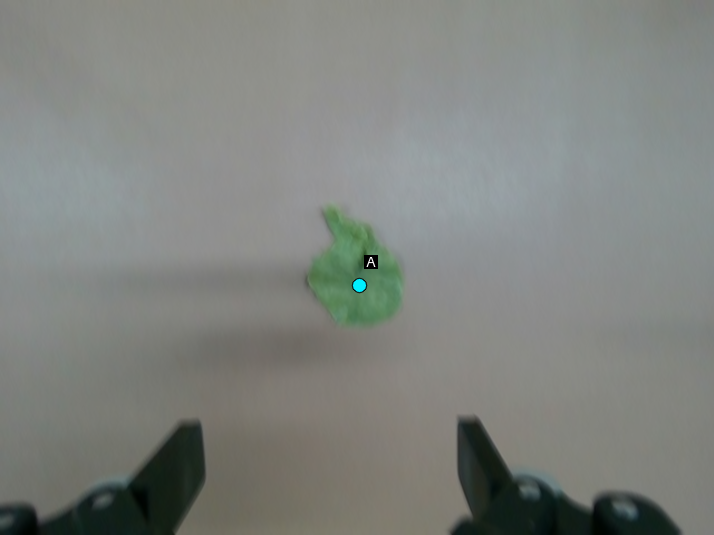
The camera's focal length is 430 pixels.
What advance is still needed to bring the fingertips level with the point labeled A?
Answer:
around 35.3 centimeters
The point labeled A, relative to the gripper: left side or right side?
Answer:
right
